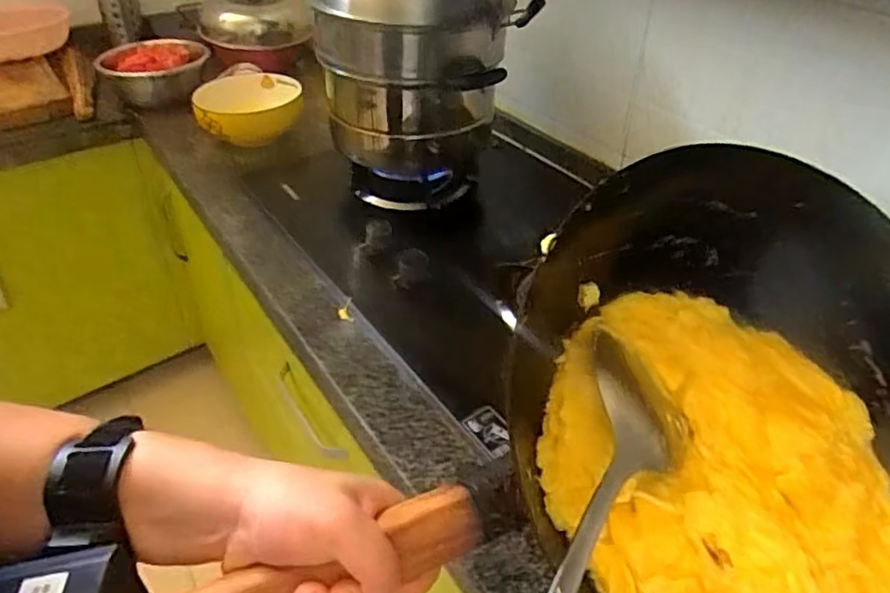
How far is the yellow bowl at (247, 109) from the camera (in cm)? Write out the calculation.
Endpoints: (191, 105), (302, 105)
True size ≈ 20.9 cm
Size in the image = 302 − 191 = 111 px
Focal length ≈ 630 px
Distance = focal length × true size / size in the image = 630 × 20.9 / 111 = 118.6 cm
